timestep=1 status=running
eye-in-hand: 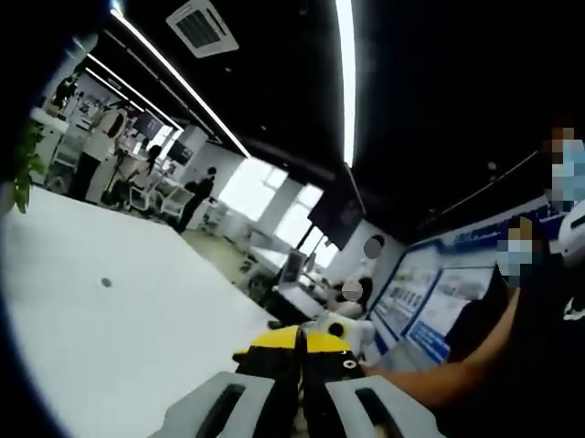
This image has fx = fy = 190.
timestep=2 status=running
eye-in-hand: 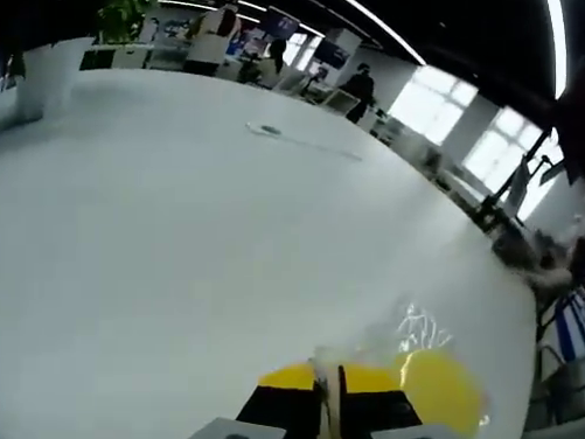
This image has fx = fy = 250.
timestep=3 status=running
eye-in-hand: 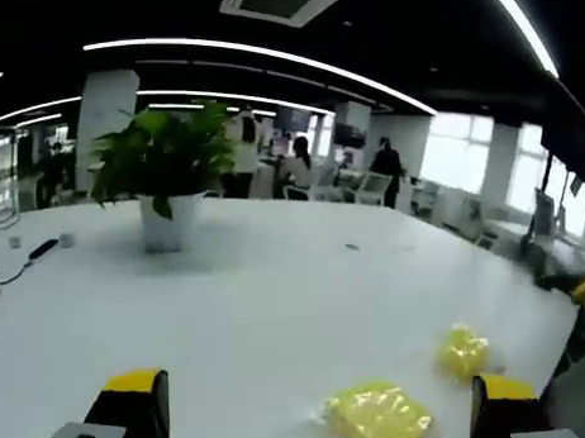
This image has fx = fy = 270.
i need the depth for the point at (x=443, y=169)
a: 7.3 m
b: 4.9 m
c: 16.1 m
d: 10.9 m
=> b
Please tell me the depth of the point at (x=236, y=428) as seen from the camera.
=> 0.2 m
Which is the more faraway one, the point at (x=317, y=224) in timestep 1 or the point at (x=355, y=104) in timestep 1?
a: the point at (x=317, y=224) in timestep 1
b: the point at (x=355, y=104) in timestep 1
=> b
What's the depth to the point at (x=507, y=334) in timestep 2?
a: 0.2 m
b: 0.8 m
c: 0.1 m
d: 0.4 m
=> a
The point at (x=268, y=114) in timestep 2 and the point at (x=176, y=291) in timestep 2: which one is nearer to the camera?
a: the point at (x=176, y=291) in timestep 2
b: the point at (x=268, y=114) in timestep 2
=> a
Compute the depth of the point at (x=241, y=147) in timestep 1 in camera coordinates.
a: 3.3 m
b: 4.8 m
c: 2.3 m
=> b
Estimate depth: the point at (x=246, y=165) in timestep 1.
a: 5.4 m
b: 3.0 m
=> a
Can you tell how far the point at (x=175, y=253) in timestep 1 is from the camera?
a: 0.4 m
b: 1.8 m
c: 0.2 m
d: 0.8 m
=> d
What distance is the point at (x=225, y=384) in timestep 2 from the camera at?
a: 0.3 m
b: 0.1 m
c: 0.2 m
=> b
